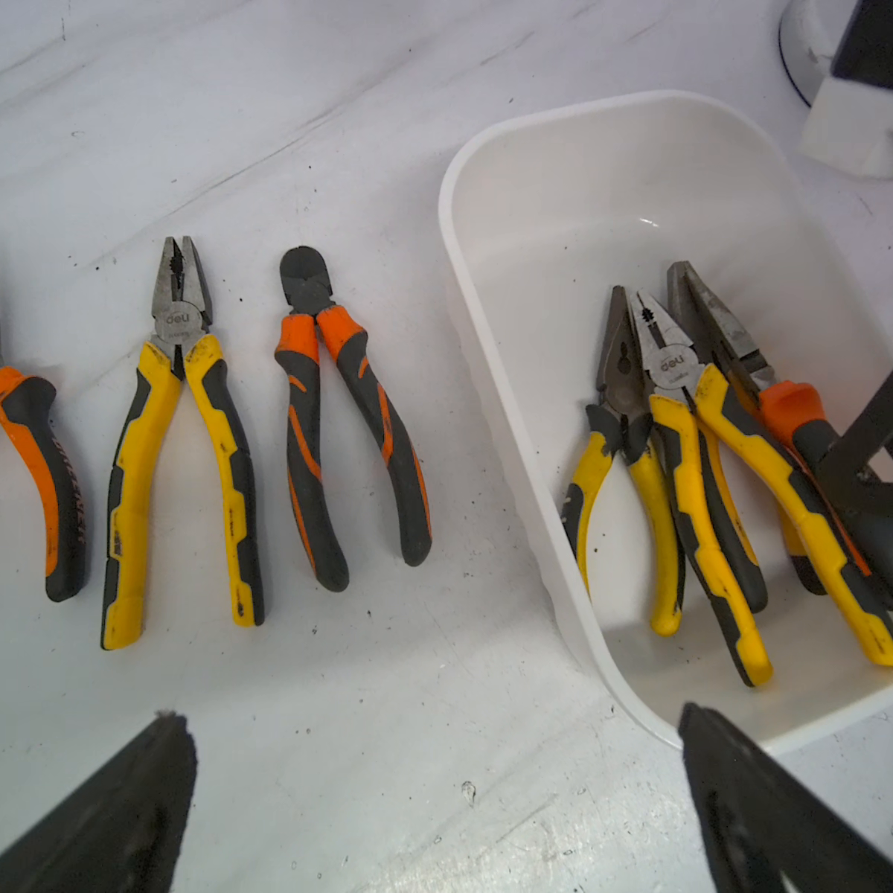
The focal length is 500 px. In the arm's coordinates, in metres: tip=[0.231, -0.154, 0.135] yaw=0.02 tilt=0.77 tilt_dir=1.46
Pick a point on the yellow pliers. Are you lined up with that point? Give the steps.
Yellow pliers: pixel (183, 355)
Going straight down, the gripper lands at: (388, 662)
Offset right in the picture ≈ -0.097 m
Offset up in the picture ≈ 0.123 m
Picture right, in the arm's axes = (cos(yaw), sin(yaw)) = (cos(0.02), sin(0.02)) = (1.000, 0.020)
Picture up, in the arm's axes = (-sin(yaw), cos(yaw)) = (-0.020, 1.000)
Move = offset right × picture right + offset up × picture up = -0.097 × (1.000, 0.020) + 0.123 × (-0.020, 1.000) = (-0.099, 0.121) m
Goal = tip + move = (0.231, -0.154) + (-0.099, 0.121) = (0.132, -0.033) m
Distance to move = √((-0.099)² + 0.121²) = 0.156 m
Lined up (within 0.02 m)? 0.156 ≥ 0.02, so no
